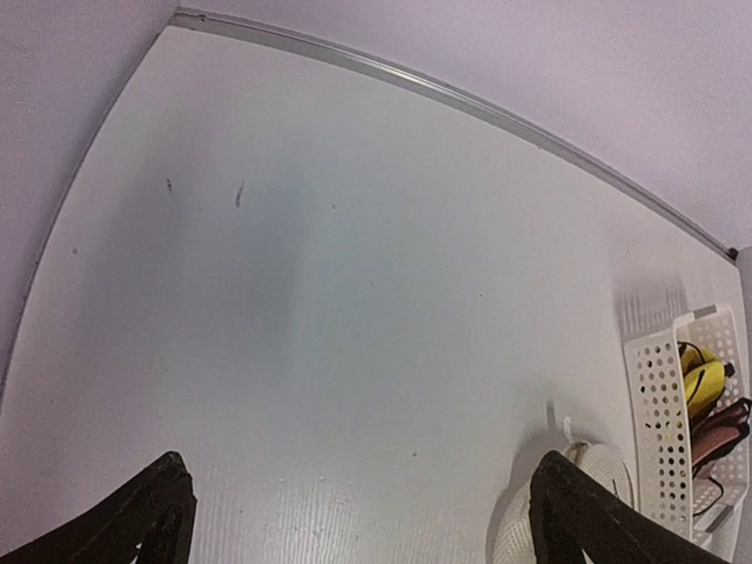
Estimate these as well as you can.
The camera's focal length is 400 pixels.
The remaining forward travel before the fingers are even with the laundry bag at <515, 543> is 9 centimetres.
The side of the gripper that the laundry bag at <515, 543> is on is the right.
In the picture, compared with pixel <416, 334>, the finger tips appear lower.
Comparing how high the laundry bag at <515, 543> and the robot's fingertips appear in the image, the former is lower.
